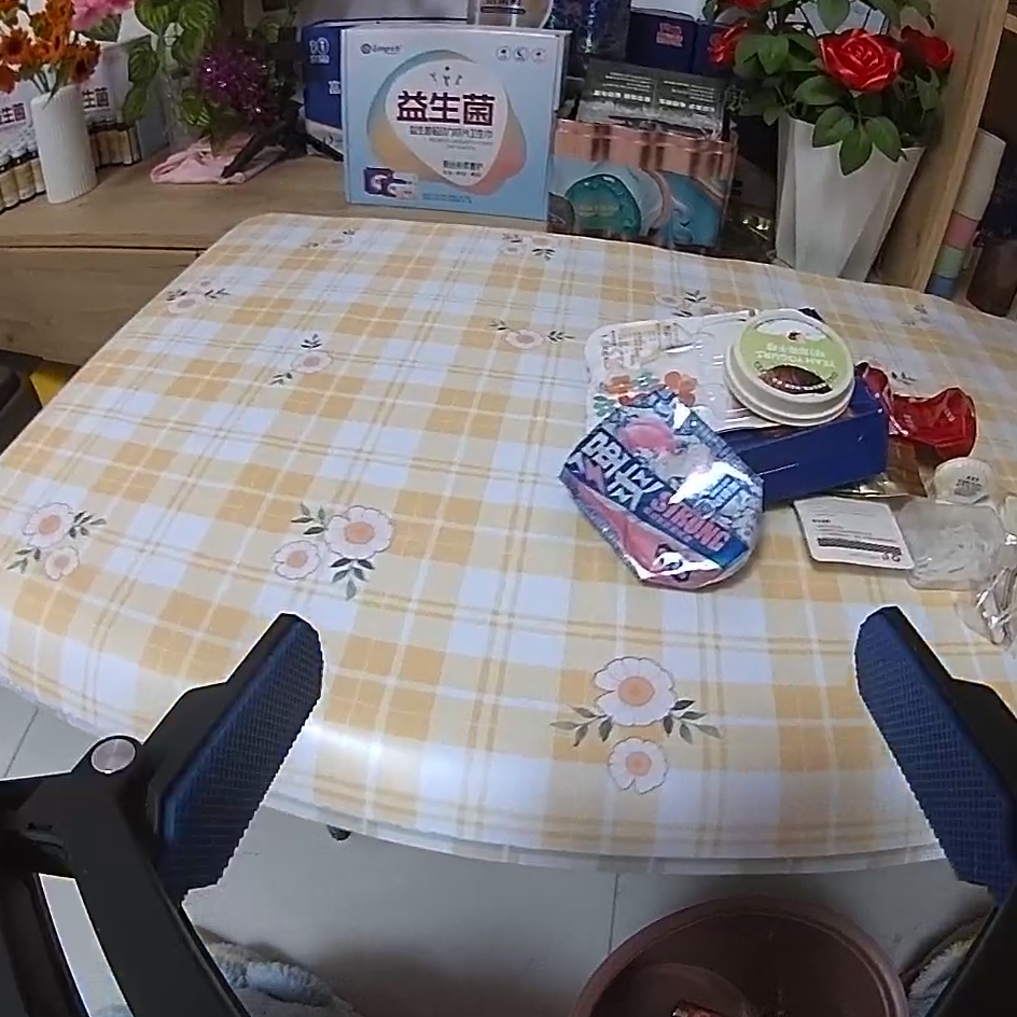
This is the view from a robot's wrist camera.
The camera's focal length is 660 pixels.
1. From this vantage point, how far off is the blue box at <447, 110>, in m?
0.716 m
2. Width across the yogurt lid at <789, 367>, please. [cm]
8.3 cm
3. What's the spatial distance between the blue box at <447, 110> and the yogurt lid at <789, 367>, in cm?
54.6 cm
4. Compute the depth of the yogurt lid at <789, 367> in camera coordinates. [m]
0.402 m
